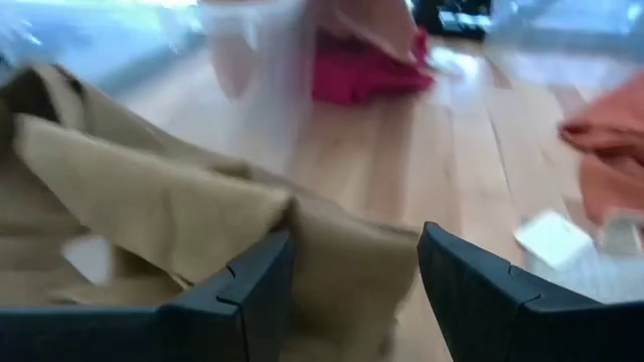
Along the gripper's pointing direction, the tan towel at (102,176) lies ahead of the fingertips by 0.7 inches.
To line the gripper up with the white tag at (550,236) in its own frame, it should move 6.2 inches right and 2.5 inches down.
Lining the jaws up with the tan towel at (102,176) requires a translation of 3.7 inches left and 0.7 inches up.
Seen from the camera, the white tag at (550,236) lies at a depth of 9.4 inches.
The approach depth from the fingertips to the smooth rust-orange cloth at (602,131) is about 9.6 inches.
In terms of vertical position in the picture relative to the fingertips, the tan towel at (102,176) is further up.
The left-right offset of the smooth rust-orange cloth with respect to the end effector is 11.1 inches right.
